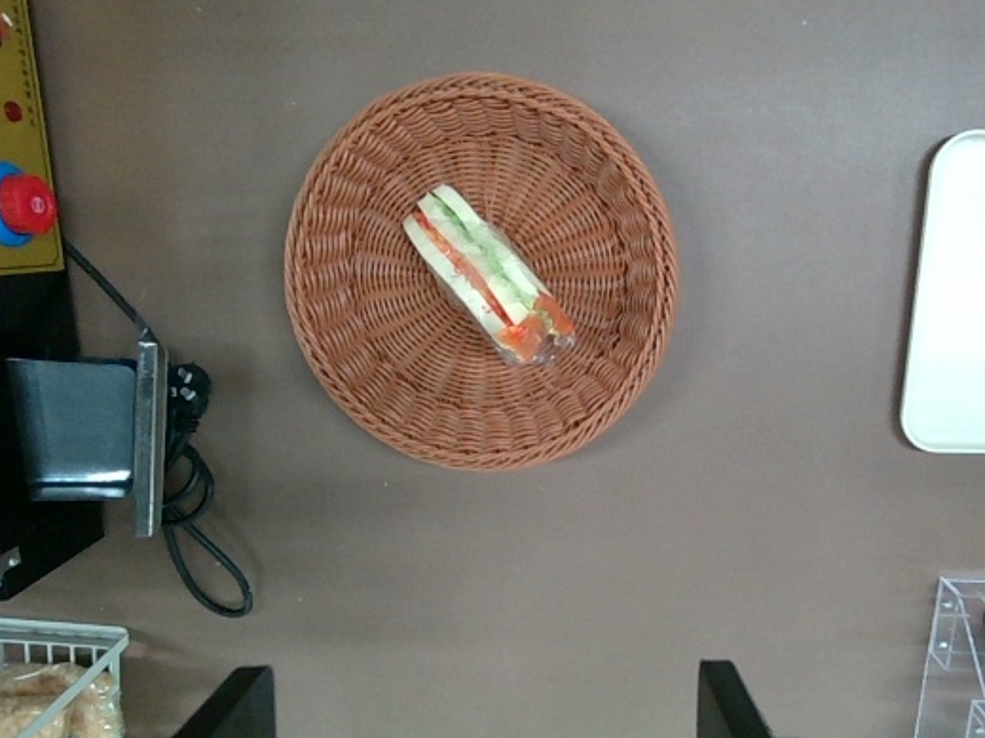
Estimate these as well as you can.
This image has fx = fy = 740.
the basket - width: 291 mm
